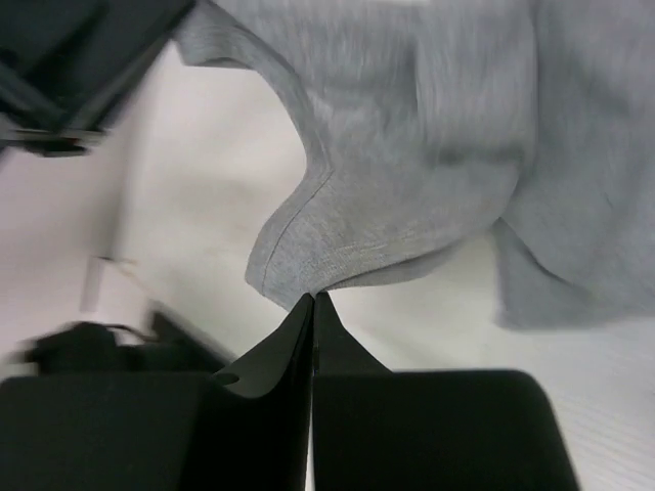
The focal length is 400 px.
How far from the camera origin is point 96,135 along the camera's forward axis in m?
0.21

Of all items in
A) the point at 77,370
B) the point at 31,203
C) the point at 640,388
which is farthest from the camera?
the point at 31,203

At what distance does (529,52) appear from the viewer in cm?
22.4

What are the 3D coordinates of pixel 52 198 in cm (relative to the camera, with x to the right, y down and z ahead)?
(-41.0, -7.4, 59.0)

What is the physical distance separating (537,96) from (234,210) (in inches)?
12.41

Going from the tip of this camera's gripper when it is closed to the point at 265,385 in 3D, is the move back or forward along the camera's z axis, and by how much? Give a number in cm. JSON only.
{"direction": "back", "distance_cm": 8.0}

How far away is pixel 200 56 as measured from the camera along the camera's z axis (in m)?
0.20

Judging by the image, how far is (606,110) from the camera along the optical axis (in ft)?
0.71

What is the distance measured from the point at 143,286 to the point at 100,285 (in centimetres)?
15.5

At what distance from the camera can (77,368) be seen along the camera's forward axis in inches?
13.72

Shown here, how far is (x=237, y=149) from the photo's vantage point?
45.6cm

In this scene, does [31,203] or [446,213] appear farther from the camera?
[31,203]

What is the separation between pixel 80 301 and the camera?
65.1 cm

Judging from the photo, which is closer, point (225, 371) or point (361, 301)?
point (225, 371)

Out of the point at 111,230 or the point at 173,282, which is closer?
the point at 173,282

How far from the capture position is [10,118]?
0.518 feet

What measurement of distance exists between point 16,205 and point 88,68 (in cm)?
51.2

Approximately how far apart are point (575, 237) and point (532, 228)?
0.02 meters

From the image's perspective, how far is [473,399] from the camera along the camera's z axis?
3.2cm

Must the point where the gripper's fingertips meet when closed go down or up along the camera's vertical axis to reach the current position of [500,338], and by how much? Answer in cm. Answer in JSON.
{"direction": "down", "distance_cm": 3.7}

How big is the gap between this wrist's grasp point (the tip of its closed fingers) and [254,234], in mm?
283

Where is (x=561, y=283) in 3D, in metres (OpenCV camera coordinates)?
(0.134, 0.020, 0.230)

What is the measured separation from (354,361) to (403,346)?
222 mm

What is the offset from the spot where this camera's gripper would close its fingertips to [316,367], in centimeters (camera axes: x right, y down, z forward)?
(0.2, 0.5, -6.7)

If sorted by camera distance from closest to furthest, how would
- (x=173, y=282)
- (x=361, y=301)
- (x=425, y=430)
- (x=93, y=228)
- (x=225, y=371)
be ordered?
1. (x=425, y=430)
2. (x=225, y=371)
3. (x=361, y=301)
4. (x=173, y=282)
5. (x=93, y=228)

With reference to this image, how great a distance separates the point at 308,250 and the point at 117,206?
59.8 cm

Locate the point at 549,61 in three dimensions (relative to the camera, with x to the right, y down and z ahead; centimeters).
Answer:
(13.1, -11.1, 23.6)
